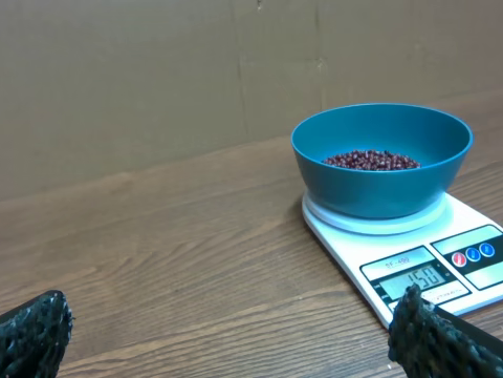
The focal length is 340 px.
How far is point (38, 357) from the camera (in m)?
0.083
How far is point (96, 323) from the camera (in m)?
0.313
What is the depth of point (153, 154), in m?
0.603
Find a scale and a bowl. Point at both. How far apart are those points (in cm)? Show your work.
Scale: pixel (445, 267), depth ≈ 28.6 cm
Bowl: pixel (383, 158), depth ≈ 37.6 cm
Offset in the image plane ≈ 10.2 cm
Depth offset = 37.6 − 28.6 = 9.0 cm
Total distance = √(offset in the image plane² + depth offset²) = √(10.2² + 9.0²) = 13.6 cm
